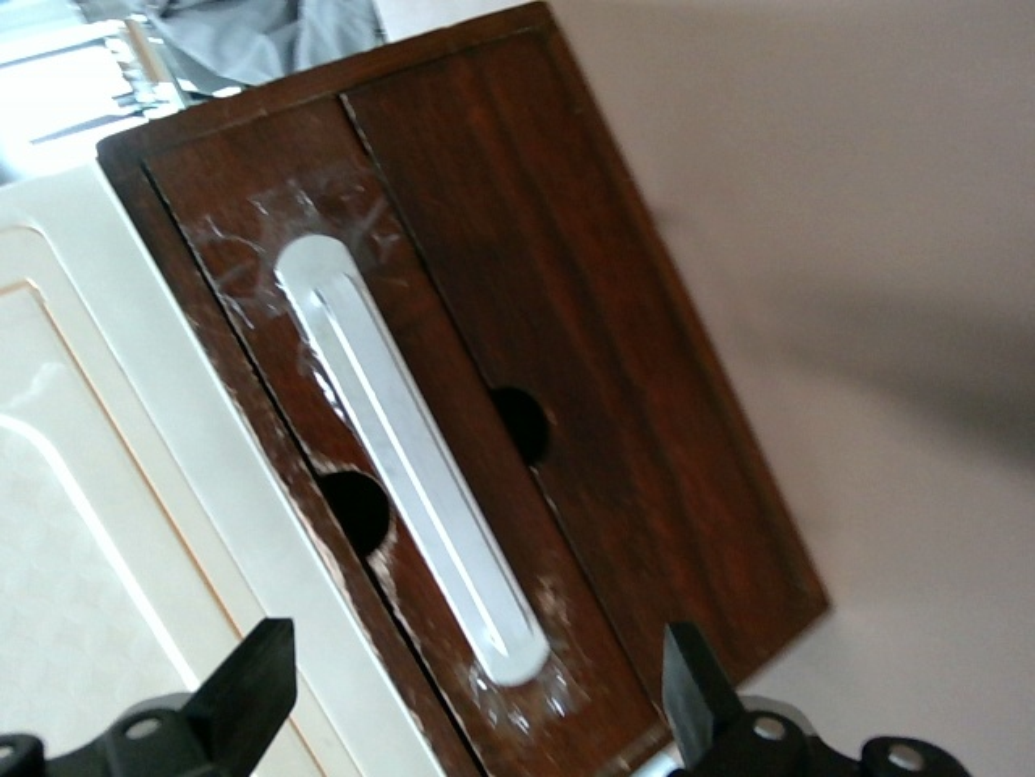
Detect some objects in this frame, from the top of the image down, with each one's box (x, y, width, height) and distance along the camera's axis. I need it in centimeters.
- gray cloth: [139, 0, 243, 86], 96.0 cm
- dark wooden drawer cabinet: [100, 5, 725, 772], 28.7 cm
- white panel furniture: [0, 165, 441, 612], 23.9 cm
- white plastic handle: [277, 235, 273, 451], 25.3 cm

